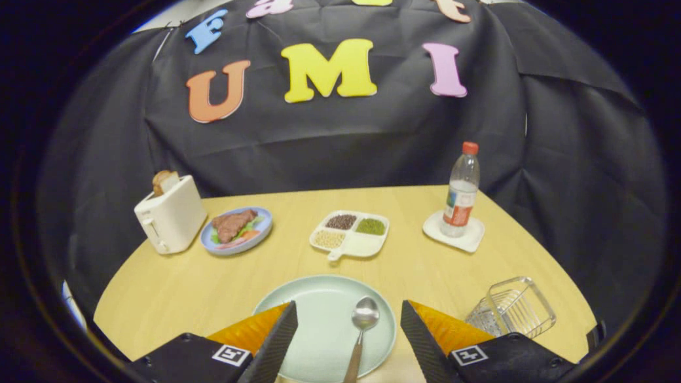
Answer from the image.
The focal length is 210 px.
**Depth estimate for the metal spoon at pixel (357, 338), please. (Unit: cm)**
20.9

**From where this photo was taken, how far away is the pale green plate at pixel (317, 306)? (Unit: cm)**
27.0

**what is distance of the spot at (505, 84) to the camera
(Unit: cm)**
60.5

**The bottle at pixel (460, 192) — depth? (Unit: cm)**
37.7

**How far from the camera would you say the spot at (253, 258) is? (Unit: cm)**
39.5

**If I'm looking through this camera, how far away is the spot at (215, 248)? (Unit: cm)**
39.4

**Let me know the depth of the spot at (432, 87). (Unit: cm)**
70.8

